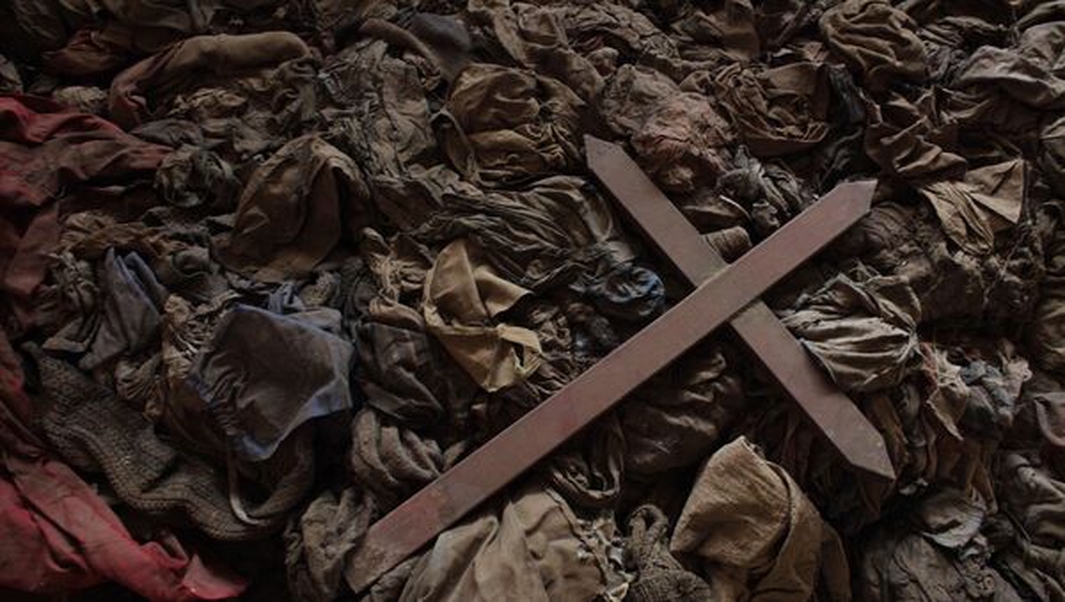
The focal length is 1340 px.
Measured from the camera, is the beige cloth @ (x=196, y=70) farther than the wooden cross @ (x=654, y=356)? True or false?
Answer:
True
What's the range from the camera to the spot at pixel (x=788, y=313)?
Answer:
2.1 m
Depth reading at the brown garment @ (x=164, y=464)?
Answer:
2.0 m
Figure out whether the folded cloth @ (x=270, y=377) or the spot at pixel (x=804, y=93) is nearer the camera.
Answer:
The folded cloth @ (x=270, y=377)
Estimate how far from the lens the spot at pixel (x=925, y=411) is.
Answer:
2.1 m
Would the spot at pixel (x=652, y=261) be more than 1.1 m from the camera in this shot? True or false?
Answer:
True
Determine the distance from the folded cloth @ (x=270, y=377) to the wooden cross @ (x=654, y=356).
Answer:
0.6 m
